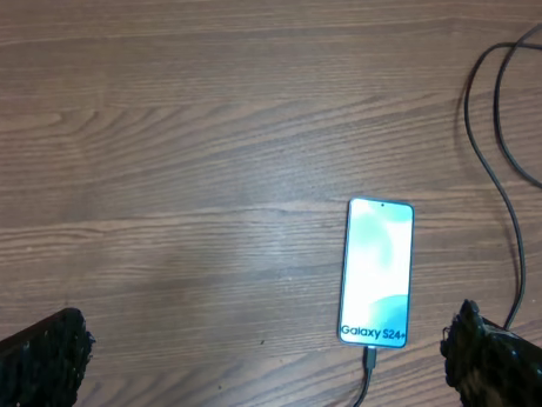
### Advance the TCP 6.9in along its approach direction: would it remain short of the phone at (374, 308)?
Yes.

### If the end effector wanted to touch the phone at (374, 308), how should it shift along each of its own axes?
108mm right; 219mm down; 247mm forward.

